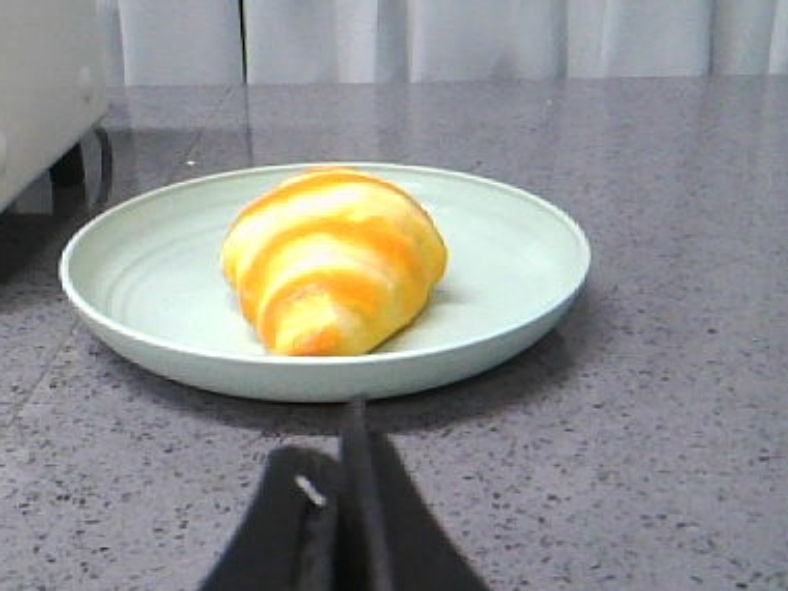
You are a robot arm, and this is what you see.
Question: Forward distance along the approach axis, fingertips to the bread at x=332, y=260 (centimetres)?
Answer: The bread at x=332, y=260 is 22.1 centimetres ahead.

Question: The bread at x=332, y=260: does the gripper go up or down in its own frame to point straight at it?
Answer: In the tool frame, pointing straight at the bread at x=332, y=260 requires the gripper to move down.

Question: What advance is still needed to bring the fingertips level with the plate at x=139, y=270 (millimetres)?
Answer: Roughly 289 millimetres.

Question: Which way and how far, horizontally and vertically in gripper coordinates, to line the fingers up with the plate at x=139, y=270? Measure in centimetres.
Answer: You'd move 7.7 centimetres to the left and 8.7 centimetres down.

